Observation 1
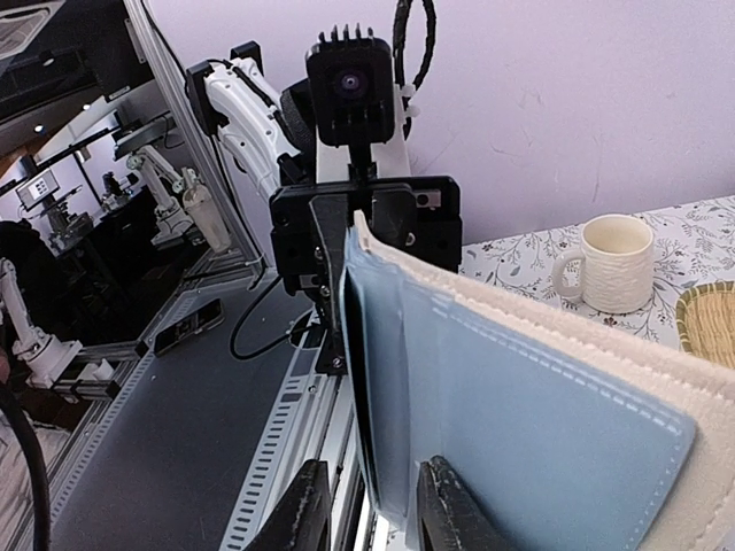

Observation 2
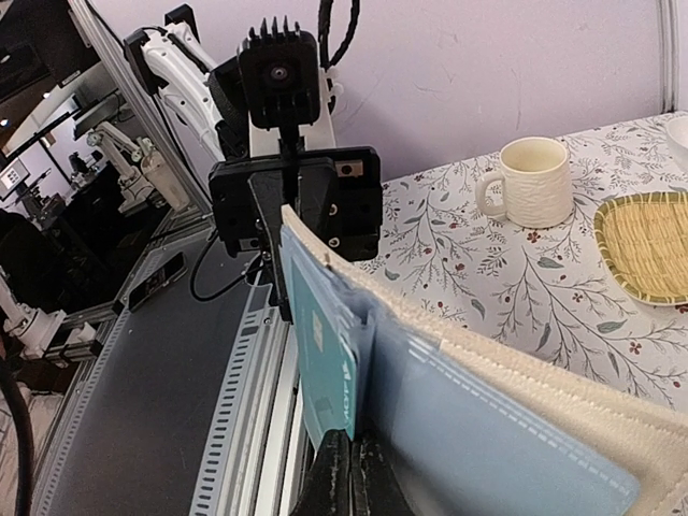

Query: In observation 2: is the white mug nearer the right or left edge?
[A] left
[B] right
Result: B
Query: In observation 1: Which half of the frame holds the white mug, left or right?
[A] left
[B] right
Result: B
